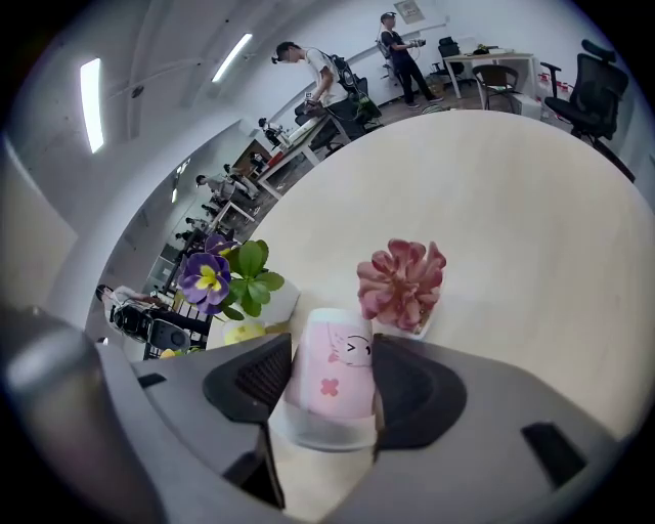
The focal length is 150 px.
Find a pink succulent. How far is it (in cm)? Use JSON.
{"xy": [402, 281], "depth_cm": 8.0}
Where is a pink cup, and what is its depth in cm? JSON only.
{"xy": [330, 397], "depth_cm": 6.7}
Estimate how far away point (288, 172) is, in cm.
401.6
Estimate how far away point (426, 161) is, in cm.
21.2
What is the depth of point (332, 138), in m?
2.106
